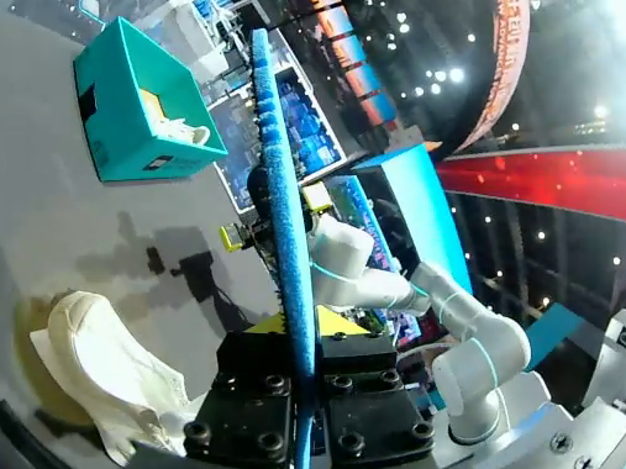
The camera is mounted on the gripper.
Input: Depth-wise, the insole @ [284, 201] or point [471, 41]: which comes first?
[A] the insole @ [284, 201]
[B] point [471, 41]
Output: A
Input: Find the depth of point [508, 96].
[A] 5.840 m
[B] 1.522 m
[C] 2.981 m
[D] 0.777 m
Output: C
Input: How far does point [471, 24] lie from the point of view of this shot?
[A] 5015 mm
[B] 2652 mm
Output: B
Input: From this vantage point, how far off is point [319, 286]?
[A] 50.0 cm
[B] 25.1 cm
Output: A
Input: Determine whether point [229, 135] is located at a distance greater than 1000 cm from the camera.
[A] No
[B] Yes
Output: A
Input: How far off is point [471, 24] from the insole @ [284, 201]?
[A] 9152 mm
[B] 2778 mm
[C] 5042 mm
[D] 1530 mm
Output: C
